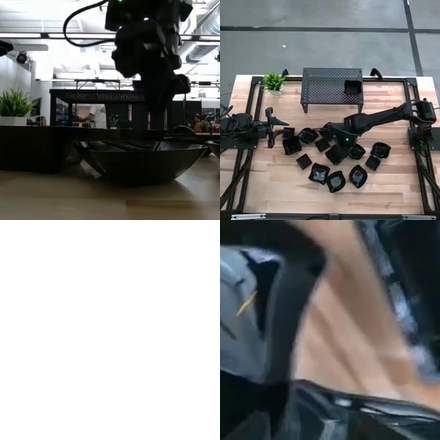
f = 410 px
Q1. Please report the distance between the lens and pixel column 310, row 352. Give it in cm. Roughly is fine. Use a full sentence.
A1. Along the camera's viewing axis, pixel column 310, row 352 is 16 centimetres out.

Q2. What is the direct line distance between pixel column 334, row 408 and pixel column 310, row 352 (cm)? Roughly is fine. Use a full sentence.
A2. Going straight from pixel column 334, row 408 to pixel column 310, row 352 covers 3 centimetres.

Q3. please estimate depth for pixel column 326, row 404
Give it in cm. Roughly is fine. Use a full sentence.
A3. From where the picture was taken, pixel column 326, row 404 is about 14 centimetres away.

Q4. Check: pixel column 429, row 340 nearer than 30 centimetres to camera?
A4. yes

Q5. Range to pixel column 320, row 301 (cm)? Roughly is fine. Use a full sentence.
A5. Pixel column 320, row 301 is at a depth of 16 centimetres.

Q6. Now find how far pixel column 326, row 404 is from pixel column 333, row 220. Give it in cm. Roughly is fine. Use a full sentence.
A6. A straight line from pixel column 333, row 220 to pixel column 326, row 404 would be 6 centimetres long.

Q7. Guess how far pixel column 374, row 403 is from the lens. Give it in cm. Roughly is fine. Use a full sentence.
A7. Pixel column 374, row 403 appears at a camera distance of 14 centimetres.

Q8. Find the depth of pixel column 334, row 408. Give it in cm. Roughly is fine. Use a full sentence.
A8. In camera coordinates, pixel column 334, row 408 has a depth of 14 centimetres.

